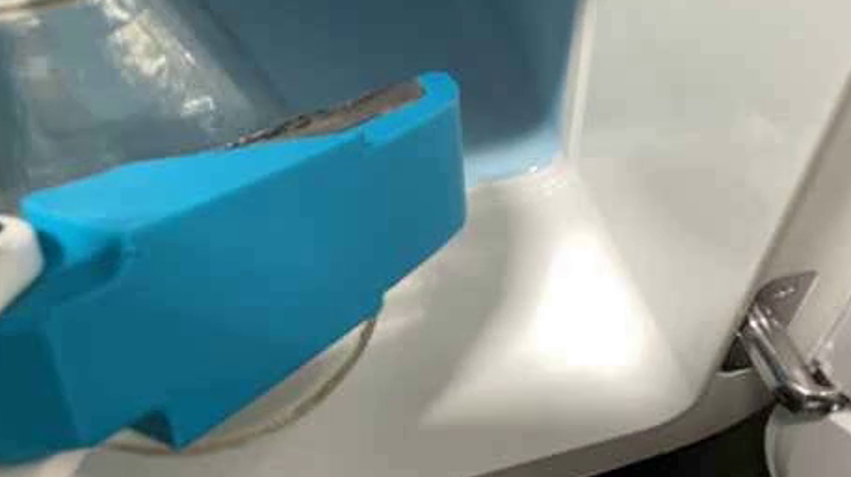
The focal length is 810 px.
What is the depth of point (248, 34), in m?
0.245
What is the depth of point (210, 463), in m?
0.167
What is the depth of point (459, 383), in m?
0.180
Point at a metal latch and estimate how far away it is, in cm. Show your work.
Location: (801, 386)
Opposite edges: (763, 288), (796, 413)
Size in pixels = sqrt((796 - 763)**2 + (413 - 288)**2) = 129 px
Actual size ~ 2.4 cm
Distance = focal length * actual size / size in pixels = 810 * 2.4 / 129 = 15.1 cm
